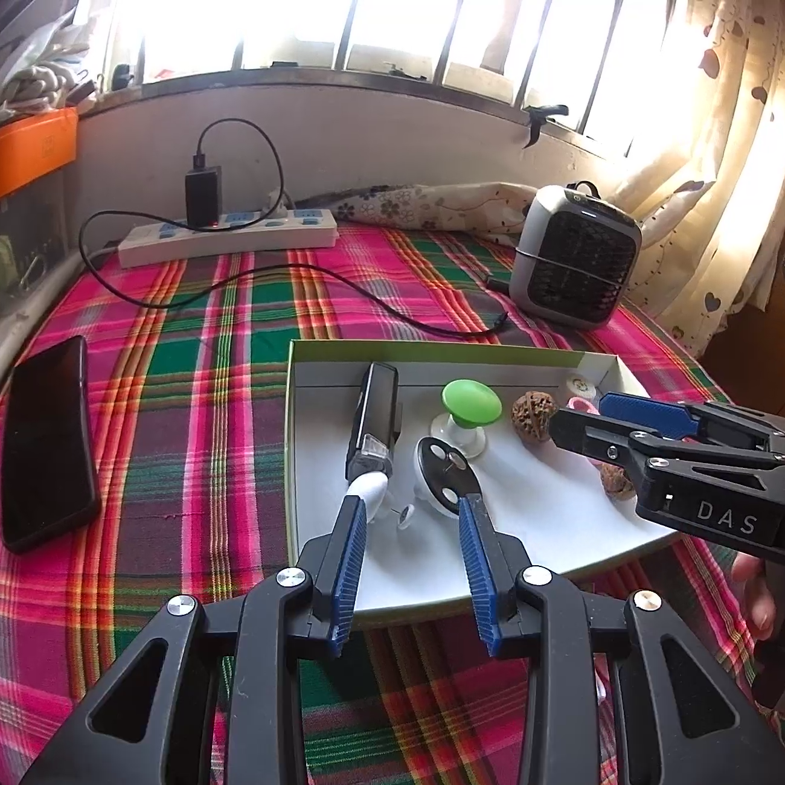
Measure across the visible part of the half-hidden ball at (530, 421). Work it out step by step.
Physical size ≈ 3.1 cm
Edge pixels: (525, 440), (539, 391)
Apparent size = √((539 − 525)² + (440 − 391)²) = 51 px
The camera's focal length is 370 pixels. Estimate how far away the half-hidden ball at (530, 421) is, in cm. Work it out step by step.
Distance = focal length × physical size ÷ apparent size = 370 × 3.1 ÷ 51 = 22.5 cm
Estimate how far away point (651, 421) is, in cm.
16.8
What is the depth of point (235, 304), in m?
0.274
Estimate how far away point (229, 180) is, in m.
0.383
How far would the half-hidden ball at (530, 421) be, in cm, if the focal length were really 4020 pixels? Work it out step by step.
Distance = focal length × physical size ÷ apparent size = 4020 × 3.1 ÷ 51 = 244.4 cm
